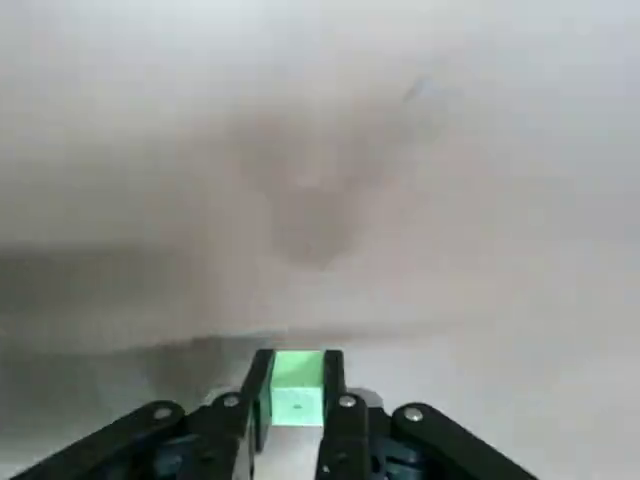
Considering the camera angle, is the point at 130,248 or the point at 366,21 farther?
the point at 130,248

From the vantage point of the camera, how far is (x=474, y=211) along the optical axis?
17.4cm

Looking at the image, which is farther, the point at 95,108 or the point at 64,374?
the point at 64,374

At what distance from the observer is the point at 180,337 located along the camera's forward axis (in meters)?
0.197

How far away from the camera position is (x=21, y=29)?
0.148 metres

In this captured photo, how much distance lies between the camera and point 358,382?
0.679ft

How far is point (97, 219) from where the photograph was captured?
6.85 inches

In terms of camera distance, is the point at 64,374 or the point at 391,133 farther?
the point at 64,374

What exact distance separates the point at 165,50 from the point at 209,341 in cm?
13.4

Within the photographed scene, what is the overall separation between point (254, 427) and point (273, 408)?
0.66 inches

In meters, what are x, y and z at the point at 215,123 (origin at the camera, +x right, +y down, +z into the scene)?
(-0.044, -0.051, 0.160)

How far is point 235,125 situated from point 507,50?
113 mm

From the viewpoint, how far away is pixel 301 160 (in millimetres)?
166

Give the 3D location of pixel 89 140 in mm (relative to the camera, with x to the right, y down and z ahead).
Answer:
(-98, -44, 162)

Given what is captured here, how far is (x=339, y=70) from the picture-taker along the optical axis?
0.504 feet

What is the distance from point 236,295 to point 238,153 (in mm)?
68

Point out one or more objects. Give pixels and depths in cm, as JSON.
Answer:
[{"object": "small green cube", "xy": [296, 387], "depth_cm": 12.8}]

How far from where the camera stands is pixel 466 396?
0.211 metres
